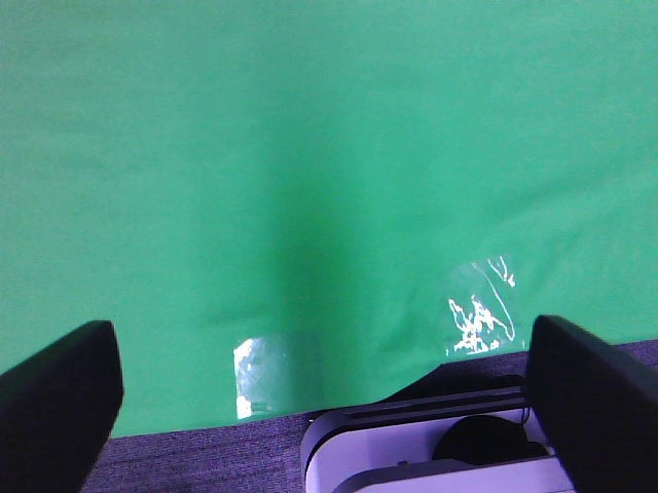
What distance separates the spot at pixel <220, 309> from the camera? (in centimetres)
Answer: About 35.4 centimetres.
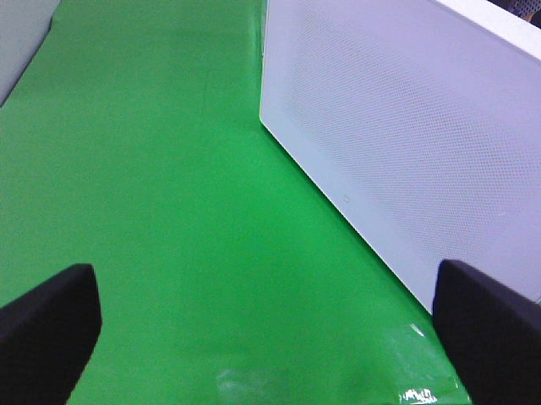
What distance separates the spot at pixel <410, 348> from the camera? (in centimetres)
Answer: About 36.0 centimetres.
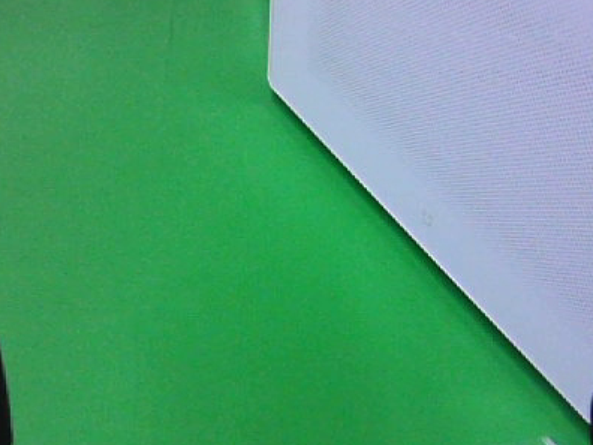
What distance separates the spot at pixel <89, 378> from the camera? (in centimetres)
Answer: About 40.3 centimetres.
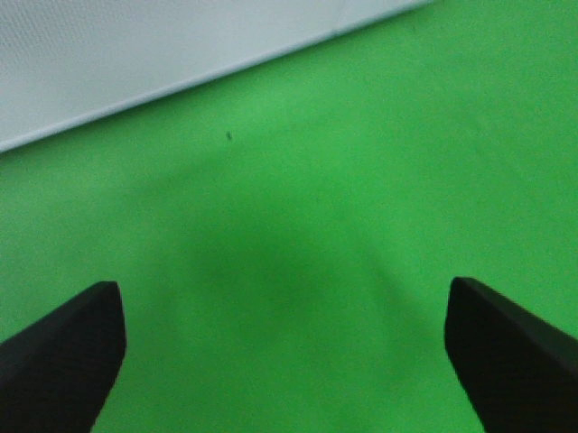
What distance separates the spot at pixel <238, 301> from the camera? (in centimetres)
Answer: About 19.6 centimetres.
